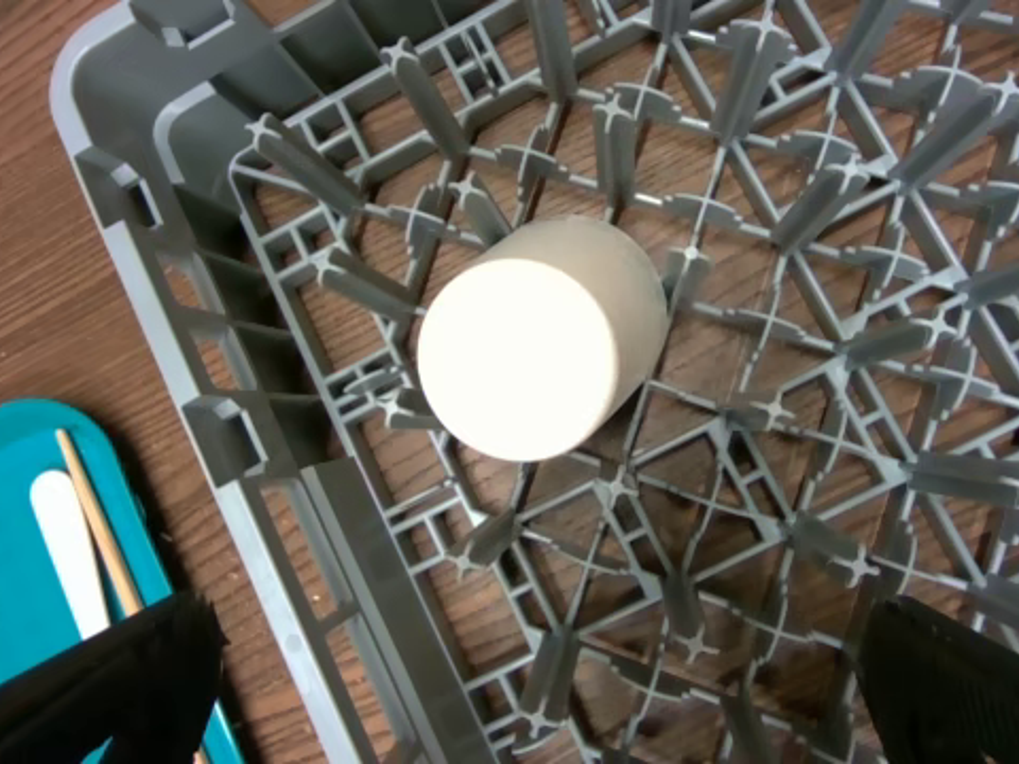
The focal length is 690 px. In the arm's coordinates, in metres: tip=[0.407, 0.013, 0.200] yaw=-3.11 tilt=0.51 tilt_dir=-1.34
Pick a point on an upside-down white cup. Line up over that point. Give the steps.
Upside-down white cup: at (542, 340)
Spot straight below the gripper: (590, 493)
Offset right in the image ~ -0.008 m
Offset up in the image ~ 0.051 m
Image right, in the arm's axes = (cos(yaw), sin(yaw)) = (cos(-3.11), sin(-3.11)) = (-1.000, -0.032)
Image up, in the arm's axes = (-sin(yaw), cos(yaw)) = (0.032, -1.000)
Move = offset right * image right + offset up * image up = -0.008 * (-1.000, -0.032) + 0.051 * (0.032, -1.000) = (0.010, -0.051) m
Target = tip + move = (0.407, 0.013) + (0.010, -0.051) = (0.417, -0.038) m
Length of the move = sqrt(0.010**2 + (-0.051)**2) = 0.052 m
Lined up to begin with (within 0.02 m)? 0.052 >= 0.02, so no
